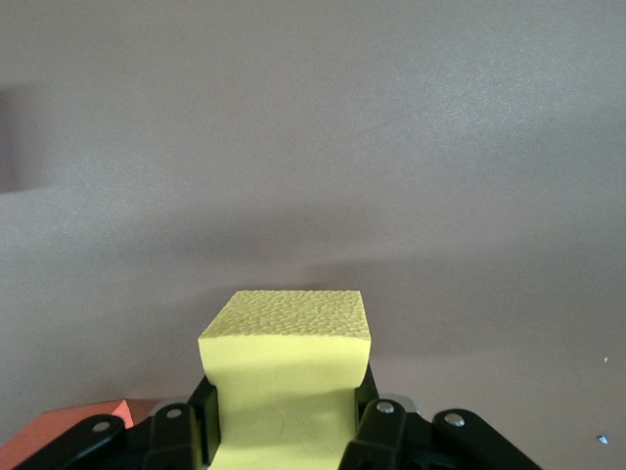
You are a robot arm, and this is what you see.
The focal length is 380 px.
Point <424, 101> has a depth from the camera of 21.5 cm.
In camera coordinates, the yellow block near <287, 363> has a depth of 12.5 cm.
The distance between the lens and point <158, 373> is 24.9 cm.
